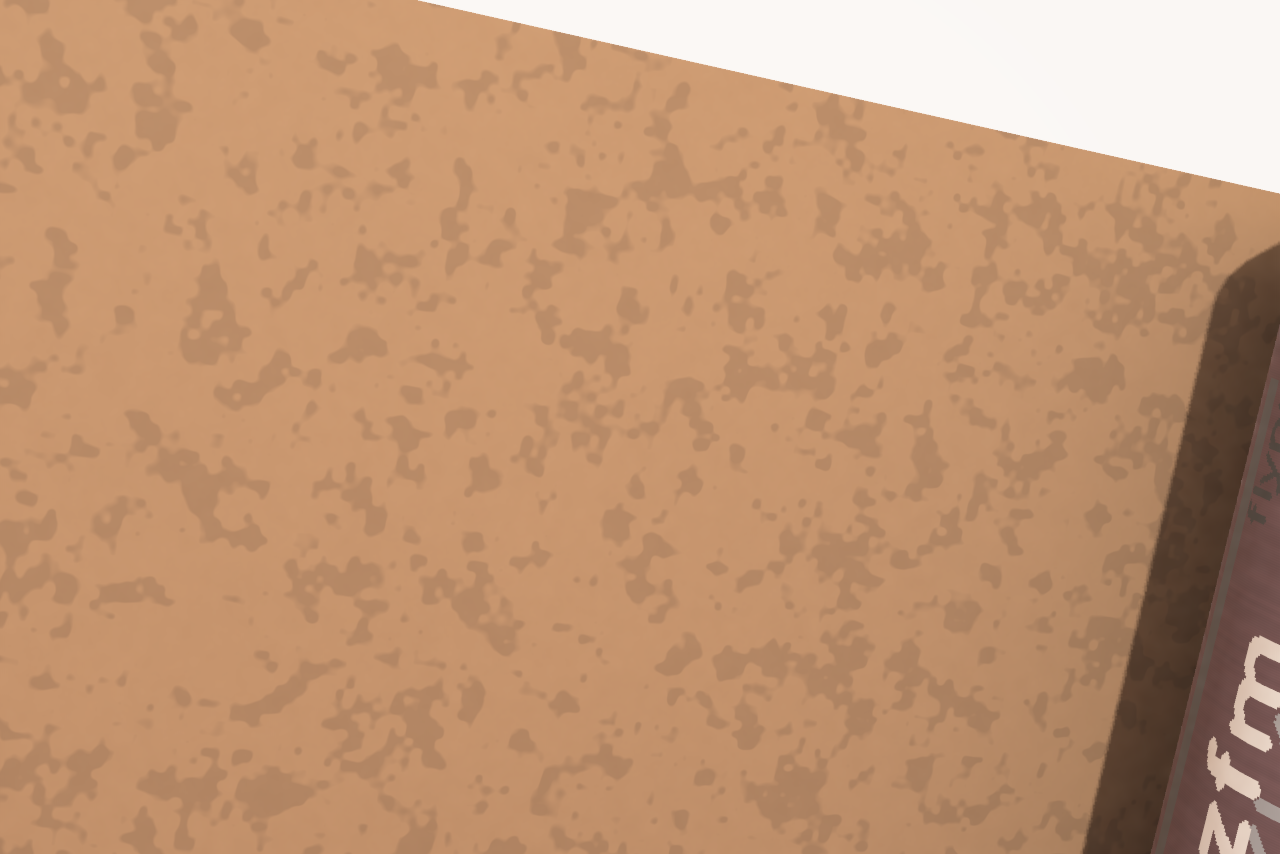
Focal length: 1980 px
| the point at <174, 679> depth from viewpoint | 207 mm |
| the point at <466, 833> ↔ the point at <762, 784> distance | 35 mm |
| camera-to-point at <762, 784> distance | 230 mm |
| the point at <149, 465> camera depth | 202 mm |
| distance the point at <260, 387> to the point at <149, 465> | 14 mm |
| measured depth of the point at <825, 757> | 232 mm |
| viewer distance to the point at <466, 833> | 220 mm |
